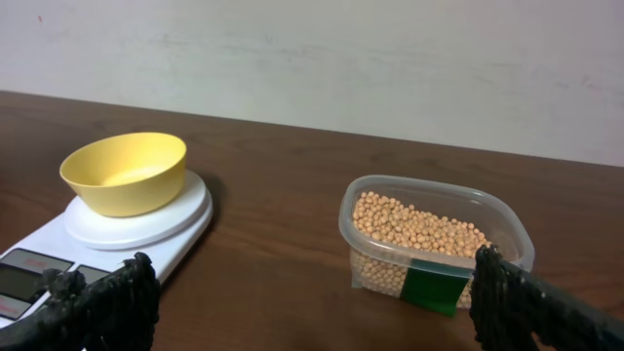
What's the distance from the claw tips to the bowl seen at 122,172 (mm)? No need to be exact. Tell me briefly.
About 357 mm from the bowl seen at 122,172.
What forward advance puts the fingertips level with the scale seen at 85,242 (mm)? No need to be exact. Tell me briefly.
Something like 173 mm.
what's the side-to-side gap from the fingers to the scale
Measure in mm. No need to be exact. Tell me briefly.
That's 216 mm to the left.
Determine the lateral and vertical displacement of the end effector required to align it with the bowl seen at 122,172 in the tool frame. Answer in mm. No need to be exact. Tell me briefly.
It's 223 mm to the left and 82 mm down.
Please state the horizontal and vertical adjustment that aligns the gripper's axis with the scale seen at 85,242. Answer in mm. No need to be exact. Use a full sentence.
It's 216 mm to the left and 114 mm down in the gripper's frame.
